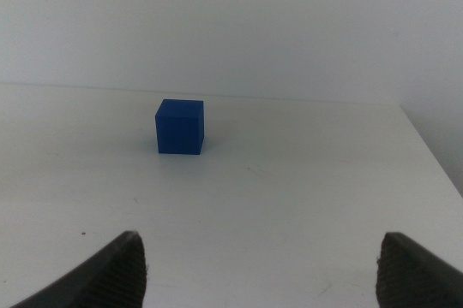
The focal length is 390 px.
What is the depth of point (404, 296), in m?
0.102
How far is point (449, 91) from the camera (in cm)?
61.9
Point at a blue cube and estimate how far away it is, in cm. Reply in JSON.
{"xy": [179, 115], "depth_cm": 44.9}
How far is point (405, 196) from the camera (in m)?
0.411
